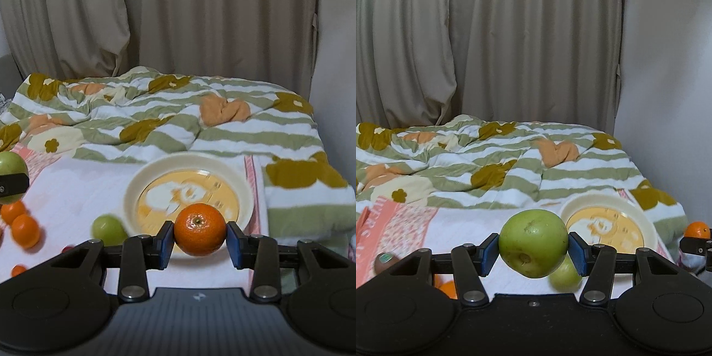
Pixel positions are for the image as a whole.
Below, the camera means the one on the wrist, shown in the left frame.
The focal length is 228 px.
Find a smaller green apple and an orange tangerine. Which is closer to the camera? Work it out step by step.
Smaller green apple: at (108, 229), depth ≈ 28.2 cm
Orange tangerine: at (200, 230), depth ≈ 12.9 cm
Compare the depths: 12.9 < 28.2
Answer: orange tangerine
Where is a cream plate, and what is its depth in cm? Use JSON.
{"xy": [135, 186], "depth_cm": 36.7}
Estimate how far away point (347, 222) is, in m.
0.45
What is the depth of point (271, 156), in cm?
67.6
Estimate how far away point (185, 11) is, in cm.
110.1
